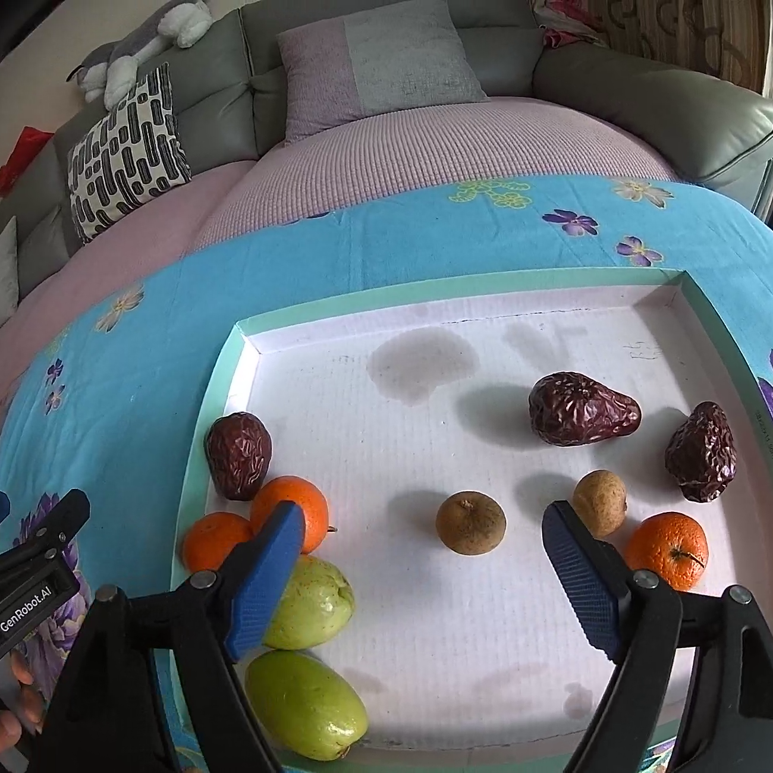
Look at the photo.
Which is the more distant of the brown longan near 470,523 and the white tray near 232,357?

the white tray

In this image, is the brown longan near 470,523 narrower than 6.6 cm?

yep

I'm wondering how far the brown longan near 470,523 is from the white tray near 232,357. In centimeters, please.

17.0 cm

